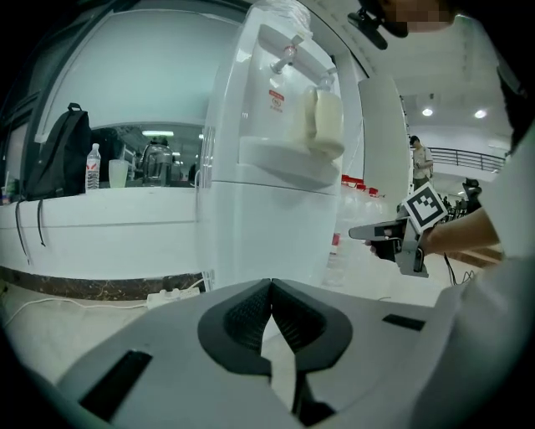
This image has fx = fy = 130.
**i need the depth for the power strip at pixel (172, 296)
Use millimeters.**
315 mm

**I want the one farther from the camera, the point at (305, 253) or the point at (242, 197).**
The point at (305, 253)

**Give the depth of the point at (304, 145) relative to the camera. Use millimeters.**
153 mm

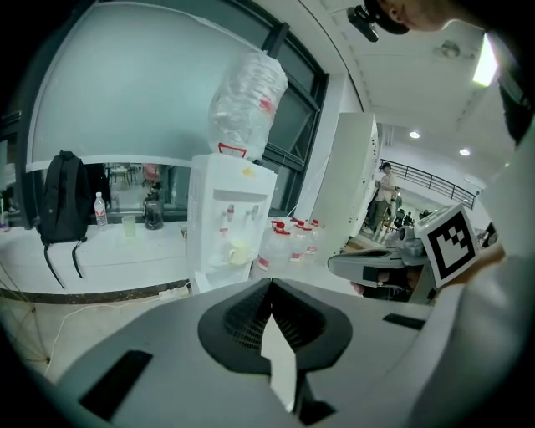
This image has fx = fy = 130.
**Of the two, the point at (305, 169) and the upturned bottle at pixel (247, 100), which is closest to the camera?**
The upturned bottle at pixel (247, 100)

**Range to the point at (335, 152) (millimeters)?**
1265 mm

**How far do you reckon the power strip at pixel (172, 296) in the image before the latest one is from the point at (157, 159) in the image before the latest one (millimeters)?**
510 mm

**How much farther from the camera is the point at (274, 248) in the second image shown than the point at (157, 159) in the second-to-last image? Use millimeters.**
489 mm

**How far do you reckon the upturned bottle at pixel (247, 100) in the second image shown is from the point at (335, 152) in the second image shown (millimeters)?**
1283 mm

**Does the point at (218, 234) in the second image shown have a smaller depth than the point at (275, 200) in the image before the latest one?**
No

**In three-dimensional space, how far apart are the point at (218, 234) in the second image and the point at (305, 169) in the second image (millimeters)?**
1424 mm

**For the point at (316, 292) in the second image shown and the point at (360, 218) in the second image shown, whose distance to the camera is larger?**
The point at (360, 218) in the second image shown

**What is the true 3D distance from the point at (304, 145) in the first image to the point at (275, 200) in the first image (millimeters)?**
85 mm

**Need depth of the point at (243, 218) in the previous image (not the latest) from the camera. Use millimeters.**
160 mm

